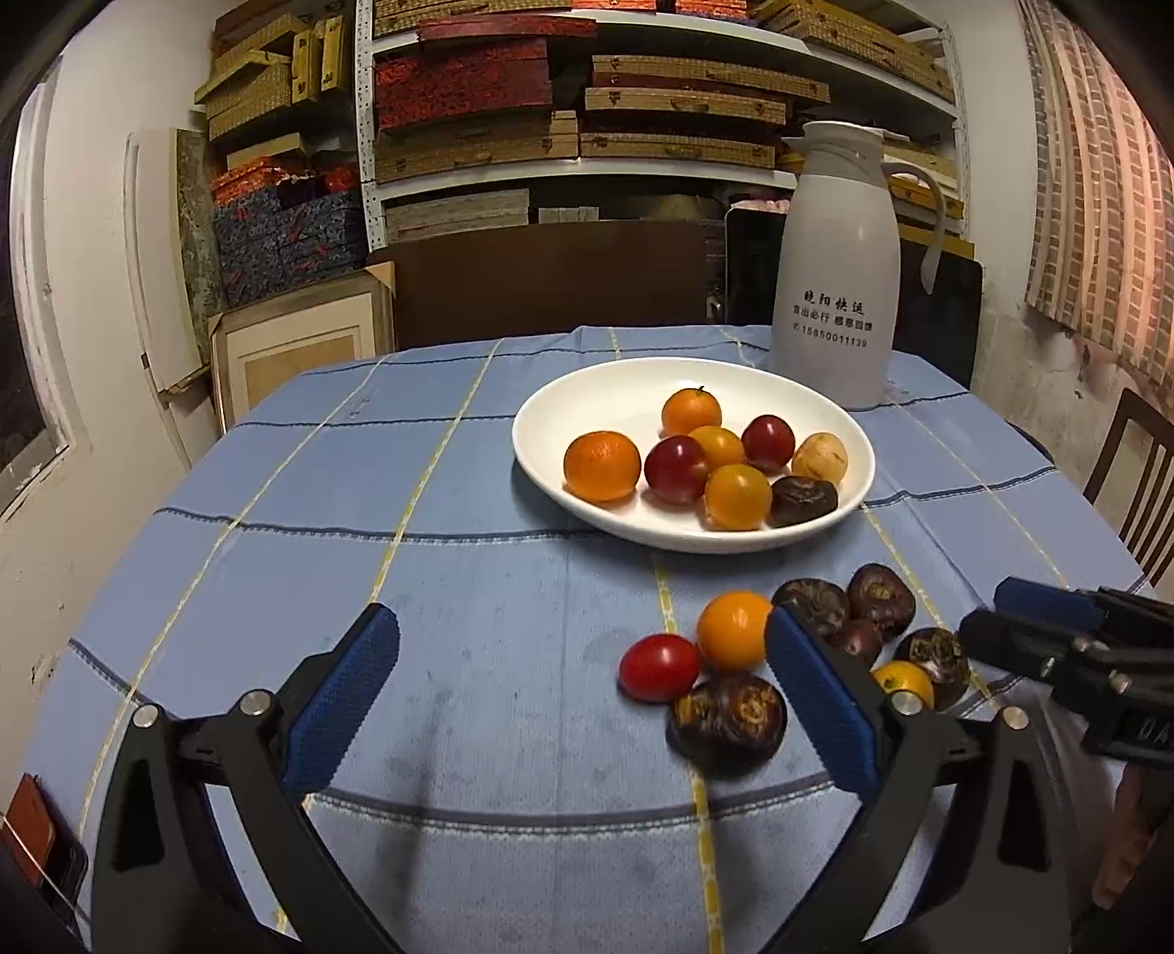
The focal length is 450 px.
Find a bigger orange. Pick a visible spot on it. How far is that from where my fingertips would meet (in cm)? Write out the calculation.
Where the fingertips would meet: pixel (579, 601), depth ≈ 13.1 cm
Bigger orange: pixel (601, 461), depth ≈ 25.7 cm
Ahead = object depth - fingertip depth = 25.7 - 13.1 = 12.6 cm
Right of the fingertips ≈ 1.2 cm
Down from the fingertips ≈ -4.7 cm
Distance = √(ahead² + right² + down²) = √(12.6² + 1.2² + (-4.7)²) = 13.5 cm
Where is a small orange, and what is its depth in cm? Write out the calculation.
Pixel: (690, 409)
Edge pixels: (661, 418), (718, 402)
Size in the image = √((718 - 661)² + (418 - 402)²) = 59 px
Physical size ≈ 4.4 cm
Depth = focal length · physical size / size in the image = 450 · 4.4 / 59 = 33.6 cm
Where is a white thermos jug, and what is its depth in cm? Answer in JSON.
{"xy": [837, 289], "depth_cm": 34.8}
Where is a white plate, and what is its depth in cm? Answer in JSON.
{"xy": [617, 395], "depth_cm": 39.3}
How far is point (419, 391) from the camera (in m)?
0.471
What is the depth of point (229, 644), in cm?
19.1
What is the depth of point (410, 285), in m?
1.046
